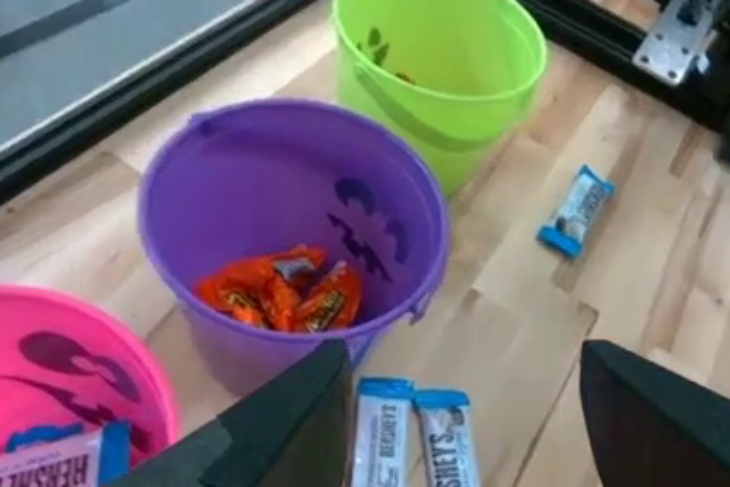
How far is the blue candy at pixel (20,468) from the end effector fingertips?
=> 265 millimetres.
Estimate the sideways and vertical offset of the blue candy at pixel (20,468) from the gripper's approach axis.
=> Left 189 millimetres, down 131 millimetres.
